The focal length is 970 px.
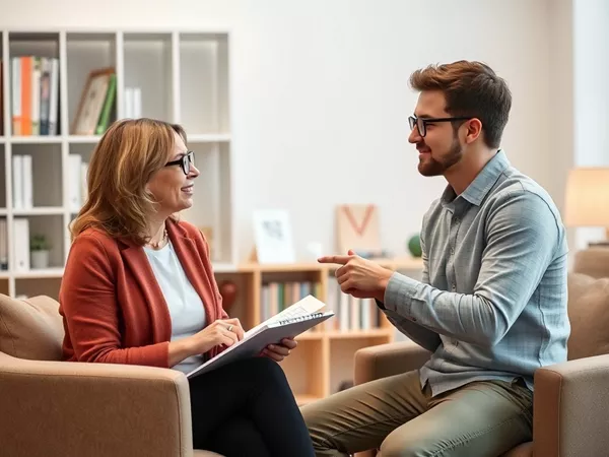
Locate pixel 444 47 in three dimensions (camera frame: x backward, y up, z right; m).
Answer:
(-4.98, 0.93, 0.72)

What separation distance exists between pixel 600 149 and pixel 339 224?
55.2 inches

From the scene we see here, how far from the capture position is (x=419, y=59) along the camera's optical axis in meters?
4.96

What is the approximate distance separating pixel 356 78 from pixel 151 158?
8.38 feet

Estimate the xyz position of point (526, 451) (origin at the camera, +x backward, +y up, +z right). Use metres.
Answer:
(-2.32, -0.53, 0.53)

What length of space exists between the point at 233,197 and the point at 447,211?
6.52ft

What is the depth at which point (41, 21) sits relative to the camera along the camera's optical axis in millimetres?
4621

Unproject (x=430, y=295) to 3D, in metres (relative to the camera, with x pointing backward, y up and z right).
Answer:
(-2.31, -0.16, 0.30)

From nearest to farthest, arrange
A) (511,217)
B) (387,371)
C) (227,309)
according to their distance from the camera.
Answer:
(511,217)
(387,371)
(227,309)

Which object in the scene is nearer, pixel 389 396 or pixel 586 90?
pixel 389 396

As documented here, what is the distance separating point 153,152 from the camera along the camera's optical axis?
98.7 inches

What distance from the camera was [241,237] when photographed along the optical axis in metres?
4.82

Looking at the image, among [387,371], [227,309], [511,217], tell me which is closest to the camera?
[511,217]

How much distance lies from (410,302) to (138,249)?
698 millimetres

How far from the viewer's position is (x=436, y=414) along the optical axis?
2.29m

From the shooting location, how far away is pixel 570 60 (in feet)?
16.1

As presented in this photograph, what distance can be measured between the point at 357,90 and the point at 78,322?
2.86 m

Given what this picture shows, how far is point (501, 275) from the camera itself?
2270mm

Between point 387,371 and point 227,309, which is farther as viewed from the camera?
point 227,309

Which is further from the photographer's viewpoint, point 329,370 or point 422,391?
point 329,370

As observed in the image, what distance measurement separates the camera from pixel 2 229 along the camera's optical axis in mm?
4371

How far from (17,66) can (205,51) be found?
2.96 feet

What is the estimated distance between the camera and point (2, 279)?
14.8 feet
